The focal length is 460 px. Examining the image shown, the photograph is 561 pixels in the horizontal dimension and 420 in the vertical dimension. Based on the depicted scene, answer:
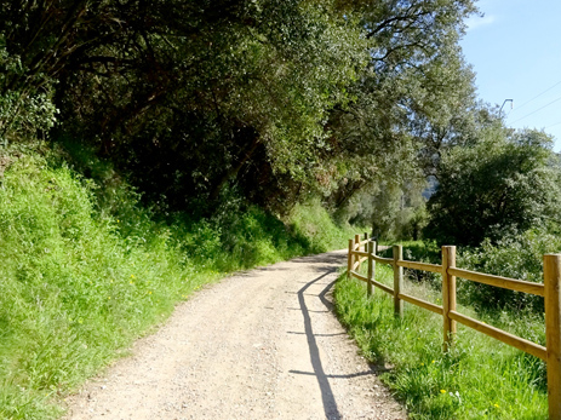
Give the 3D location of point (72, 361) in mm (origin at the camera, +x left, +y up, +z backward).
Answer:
(2153, -1573, -4905)

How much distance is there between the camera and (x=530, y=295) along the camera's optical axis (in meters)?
9.77

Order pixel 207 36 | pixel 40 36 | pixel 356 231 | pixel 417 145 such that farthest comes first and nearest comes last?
pixel 356 231, pixel 417 145, pixel 207 36, pixel 40 36

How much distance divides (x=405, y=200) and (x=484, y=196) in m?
36.4

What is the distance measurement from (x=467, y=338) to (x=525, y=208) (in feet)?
52.7

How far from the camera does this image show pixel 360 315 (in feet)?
24.7

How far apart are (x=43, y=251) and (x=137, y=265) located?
1977 millimetres

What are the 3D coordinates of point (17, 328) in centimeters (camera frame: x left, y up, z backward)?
(262, -119, -476)

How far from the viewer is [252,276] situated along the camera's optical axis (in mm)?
12876

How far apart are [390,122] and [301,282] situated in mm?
9557

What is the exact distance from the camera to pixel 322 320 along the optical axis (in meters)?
7.97

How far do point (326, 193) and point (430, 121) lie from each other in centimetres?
559

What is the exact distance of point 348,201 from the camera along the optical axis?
34.7 m

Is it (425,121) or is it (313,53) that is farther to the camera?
(425,121)

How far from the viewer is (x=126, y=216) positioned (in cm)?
1014

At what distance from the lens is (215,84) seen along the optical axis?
445 inches

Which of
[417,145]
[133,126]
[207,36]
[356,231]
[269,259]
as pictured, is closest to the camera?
[207,36]

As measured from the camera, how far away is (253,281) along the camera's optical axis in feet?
39.1

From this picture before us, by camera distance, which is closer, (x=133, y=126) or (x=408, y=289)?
(x=408, y=289)

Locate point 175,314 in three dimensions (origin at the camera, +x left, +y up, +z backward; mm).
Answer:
(1807, -1802, -8052)

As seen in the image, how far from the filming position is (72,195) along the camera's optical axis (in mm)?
8165

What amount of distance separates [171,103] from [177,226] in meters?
3.26
